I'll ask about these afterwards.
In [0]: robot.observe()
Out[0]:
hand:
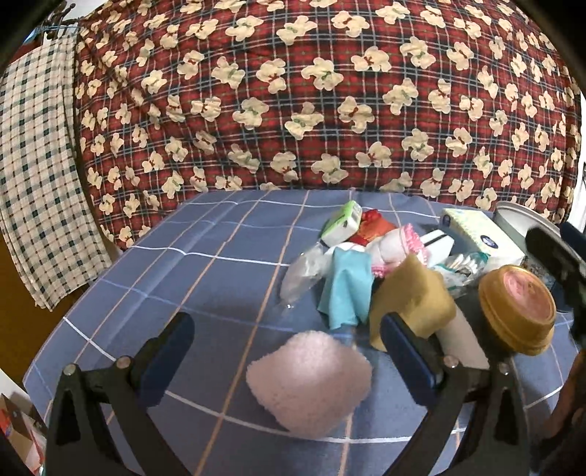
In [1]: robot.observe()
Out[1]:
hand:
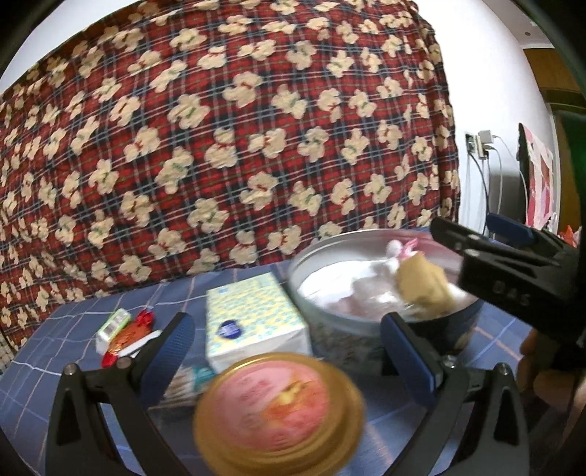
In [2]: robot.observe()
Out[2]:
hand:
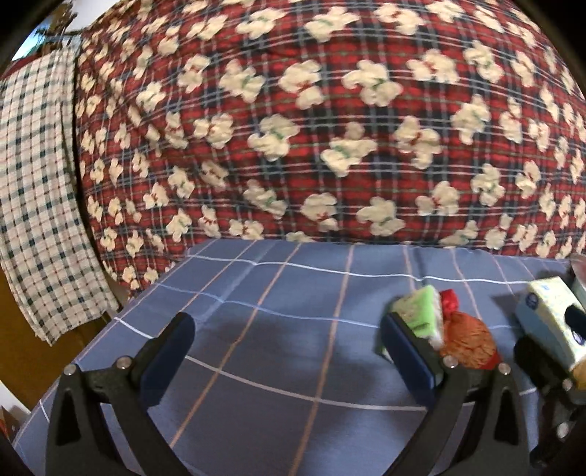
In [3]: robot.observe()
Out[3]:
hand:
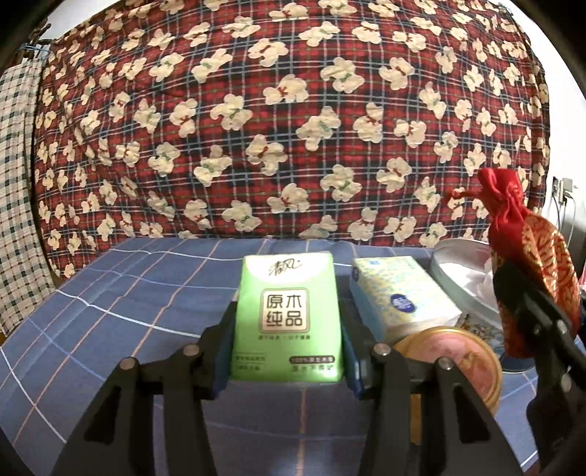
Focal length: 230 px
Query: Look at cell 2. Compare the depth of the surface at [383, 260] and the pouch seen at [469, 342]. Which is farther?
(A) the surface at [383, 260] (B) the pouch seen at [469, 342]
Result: A
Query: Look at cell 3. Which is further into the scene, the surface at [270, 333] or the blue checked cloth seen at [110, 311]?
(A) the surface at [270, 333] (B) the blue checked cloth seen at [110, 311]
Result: B
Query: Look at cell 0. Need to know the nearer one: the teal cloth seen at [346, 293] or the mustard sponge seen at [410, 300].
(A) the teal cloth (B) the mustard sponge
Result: B
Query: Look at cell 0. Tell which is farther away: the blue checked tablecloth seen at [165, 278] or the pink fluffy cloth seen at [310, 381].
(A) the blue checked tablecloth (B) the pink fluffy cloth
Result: A
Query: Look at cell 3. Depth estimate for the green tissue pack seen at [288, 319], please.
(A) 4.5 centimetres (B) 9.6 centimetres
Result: B
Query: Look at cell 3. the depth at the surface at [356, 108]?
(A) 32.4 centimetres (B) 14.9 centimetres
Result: A
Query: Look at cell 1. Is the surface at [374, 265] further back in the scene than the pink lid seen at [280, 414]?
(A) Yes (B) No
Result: A
